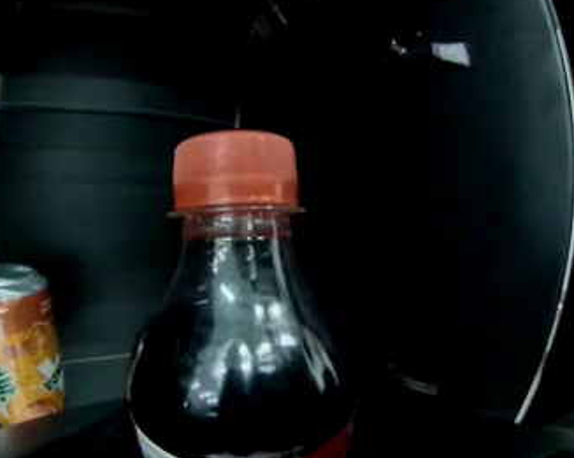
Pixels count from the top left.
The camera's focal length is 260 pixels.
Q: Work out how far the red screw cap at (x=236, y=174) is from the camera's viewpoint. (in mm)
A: The red screw cap at (x=236, y=174) sits about 77 mm away.
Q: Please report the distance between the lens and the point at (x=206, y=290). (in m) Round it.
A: 0.08 m from the camera.
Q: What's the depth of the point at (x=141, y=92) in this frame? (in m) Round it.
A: It's roughly 0.26 m from the lens.
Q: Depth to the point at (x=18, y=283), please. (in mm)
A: The depth is 114 mm.
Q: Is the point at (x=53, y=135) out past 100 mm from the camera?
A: Yes
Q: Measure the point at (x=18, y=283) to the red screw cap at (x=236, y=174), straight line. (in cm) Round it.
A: Straight line: 17 cm.
